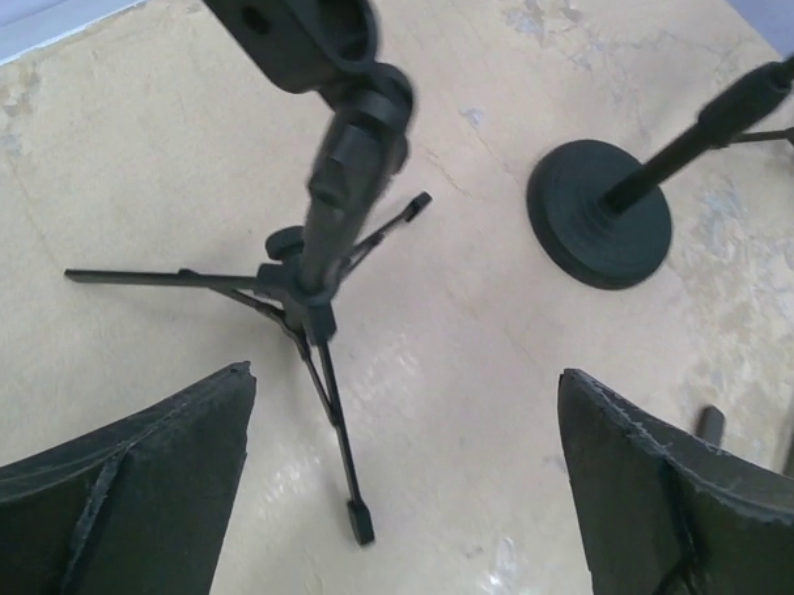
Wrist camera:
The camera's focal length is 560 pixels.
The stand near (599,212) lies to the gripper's right.
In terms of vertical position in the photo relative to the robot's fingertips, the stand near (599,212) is further up.
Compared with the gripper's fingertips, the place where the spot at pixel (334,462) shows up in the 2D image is lower.
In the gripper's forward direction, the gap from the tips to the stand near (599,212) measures 21cm.
